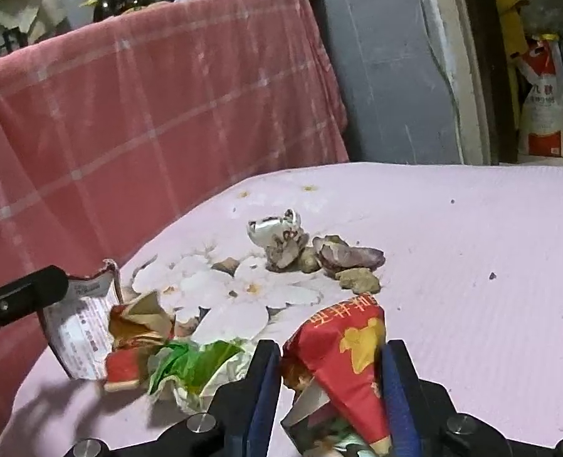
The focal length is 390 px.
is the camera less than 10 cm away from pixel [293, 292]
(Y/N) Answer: N
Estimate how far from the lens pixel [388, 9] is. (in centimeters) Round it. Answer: 61 cm
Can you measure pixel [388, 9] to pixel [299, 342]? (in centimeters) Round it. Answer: 69 cm
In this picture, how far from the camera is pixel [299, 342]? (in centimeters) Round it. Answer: 12 cm
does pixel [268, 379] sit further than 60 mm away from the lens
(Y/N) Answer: Y
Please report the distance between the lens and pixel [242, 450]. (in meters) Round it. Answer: 0.07 m
